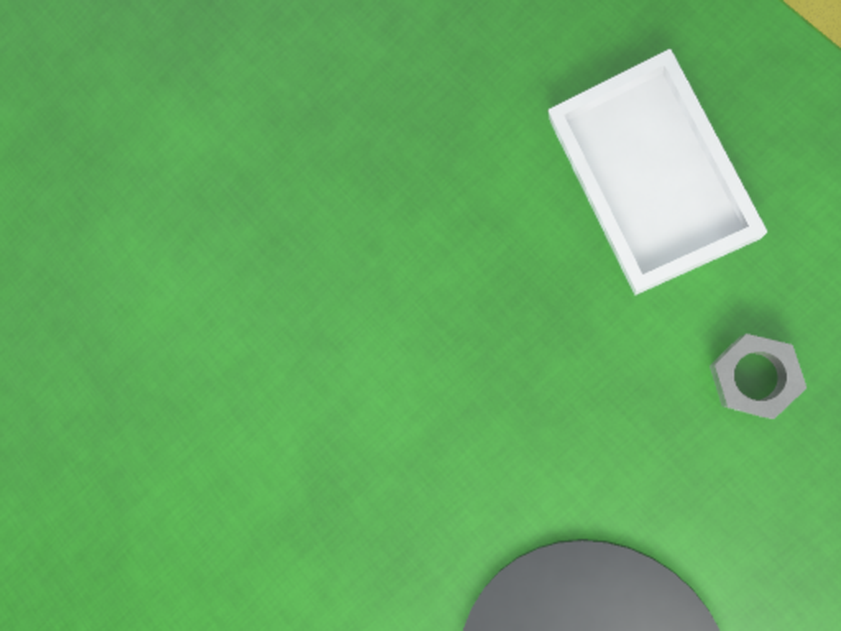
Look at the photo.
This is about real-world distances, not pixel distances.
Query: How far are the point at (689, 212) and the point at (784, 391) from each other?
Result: Around 0.07 metres
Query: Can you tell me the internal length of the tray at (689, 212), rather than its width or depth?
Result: Around 0.07 metres
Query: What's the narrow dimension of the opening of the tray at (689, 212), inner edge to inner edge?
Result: Around 0.04 metres
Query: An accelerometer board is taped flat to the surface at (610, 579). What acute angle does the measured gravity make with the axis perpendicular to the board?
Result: Around 0°
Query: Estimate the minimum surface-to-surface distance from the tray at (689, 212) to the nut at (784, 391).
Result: Around 0.03 metres
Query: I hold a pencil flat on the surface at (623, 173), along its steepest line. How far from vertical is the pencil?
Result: Around 90°
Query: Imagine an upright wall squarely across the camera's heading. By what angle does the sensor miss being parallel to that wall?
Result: Around 76°
